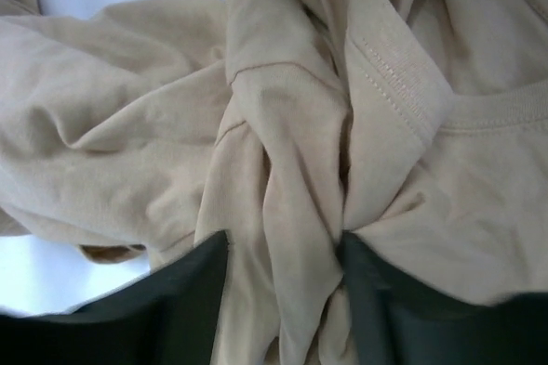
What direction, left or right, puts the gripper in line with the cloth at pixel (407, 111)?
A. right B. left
A
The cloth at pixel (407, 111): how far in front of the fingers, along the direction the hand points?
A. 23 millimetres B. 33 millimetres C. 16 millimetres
B
